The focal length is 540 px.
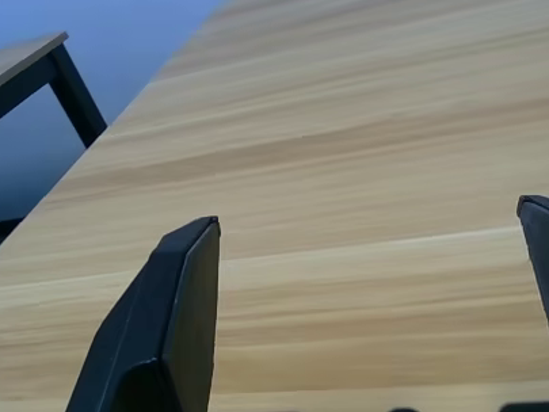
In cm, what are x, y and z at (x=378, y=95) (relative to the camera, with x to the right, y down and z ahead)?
(8.7, -9.1, 43.2)

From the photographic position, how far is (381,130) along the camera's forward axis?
381 mm

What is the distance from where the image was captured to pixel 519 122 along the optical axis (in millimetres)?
338

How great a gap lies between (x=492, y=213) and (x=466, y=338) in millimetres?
85

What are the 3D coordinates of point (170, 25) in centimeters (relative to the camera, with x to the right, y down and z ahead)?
(-23.6, -41.5, 123.3)

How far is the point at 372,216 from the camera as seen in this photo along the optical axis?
11.92 inches

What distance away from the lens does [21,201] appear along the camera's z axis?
1678 millimetres

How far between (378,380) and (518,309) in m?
0.07

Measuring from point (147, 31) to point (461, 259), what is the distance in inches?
45.79

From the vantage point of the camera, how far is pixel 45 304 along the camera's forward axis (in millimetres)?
348

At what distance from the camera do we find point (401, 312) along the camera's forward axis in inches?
9.31

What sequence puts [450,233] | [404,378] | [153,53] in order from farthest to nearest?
[153,53]
[450,233]
[404,378]

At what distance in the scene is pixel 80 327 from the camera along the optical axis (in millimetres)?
316

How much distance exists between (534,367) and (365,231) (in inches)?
4.72

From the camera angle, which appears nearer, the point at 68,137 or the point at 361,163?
the point at 361,163

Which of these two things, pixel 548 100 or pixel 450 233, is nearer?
pixel 450 233

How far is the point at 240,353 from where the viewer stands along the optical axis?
251 mm
